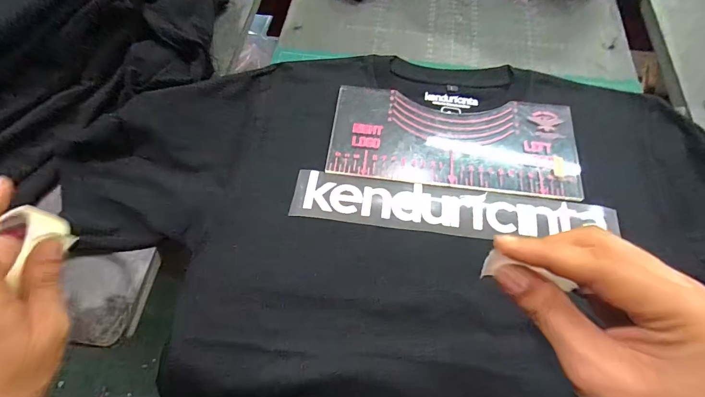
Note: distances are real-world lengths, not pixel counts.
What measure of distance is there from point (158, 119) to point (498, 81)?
15.06 inches

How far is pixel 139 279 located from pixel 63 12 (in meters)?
0.28

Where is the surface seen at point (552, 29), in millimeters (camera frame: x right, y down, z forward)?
(265, -225, 449)

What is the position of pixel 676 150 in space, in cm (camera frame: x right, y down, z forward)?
(34.3, -5.1, 35.7)

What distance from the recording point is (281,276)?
307 millimetres

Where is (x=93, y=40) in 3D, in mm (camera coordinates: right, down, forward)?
(-274, -167, 357)

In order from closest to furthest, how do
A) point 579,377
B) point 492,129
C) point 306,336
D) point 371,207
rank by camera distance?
point 579,377 < point 306,336 < point 371,207 < point 492,129

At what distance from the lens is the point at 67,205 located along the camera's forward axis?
12.81 inches

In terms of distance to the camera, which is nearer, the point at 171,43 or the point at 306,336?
the point at 306,336

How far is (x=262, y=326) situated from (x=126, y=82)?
30.2 centimetres

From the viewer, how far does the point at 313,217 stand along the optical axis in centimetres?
33.0

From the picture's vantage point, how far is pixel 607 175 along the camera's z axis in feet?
1.15

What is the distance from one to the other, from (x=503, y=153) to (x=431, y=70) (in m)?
0.14

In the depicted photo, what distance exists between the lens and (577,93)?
380 mm

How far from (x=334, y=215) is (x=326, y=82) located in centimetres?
16.7

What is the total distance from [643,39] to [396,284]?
1.703 ft

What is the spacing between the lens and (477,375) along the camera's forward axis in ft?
0.89

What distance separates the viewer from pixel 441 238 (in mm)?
313

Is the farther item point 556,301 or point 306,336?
point 306,336

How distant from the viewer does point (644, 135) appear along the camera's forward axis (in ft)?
1.18

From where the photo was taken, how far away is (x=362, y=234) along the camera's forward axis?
321mm

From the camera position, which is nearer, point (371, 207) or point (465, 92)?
point (371, 207)

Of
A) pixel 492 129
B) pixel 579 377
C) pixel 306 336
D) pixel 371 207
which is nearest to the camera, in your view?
pixel 579 377
